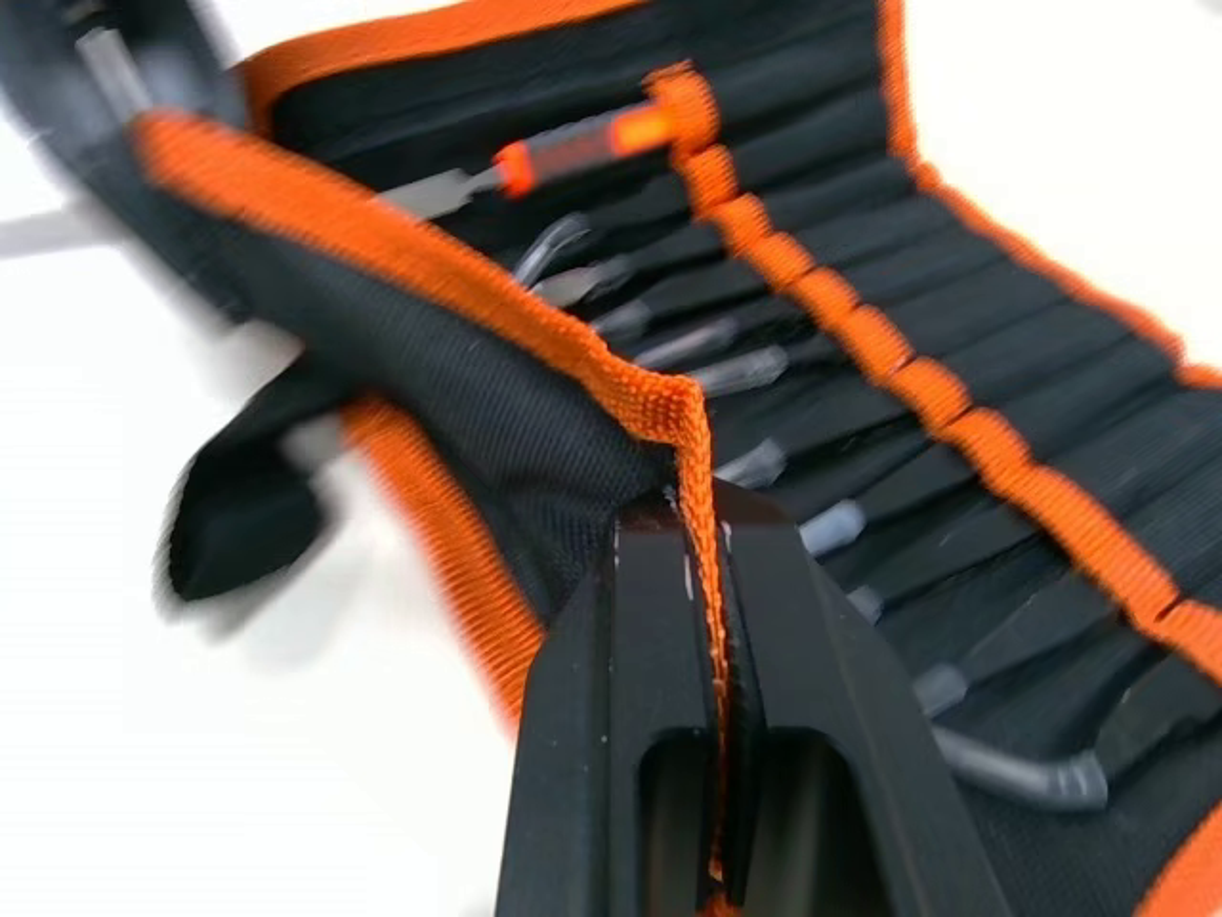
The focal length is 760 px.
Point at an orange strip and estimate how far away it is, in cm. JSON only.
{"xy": [503, 635], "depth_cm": 11.4}
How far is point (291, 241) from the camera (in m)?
0.112
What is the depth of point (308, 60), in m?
0.156
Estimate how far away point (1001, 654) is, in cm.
13.6
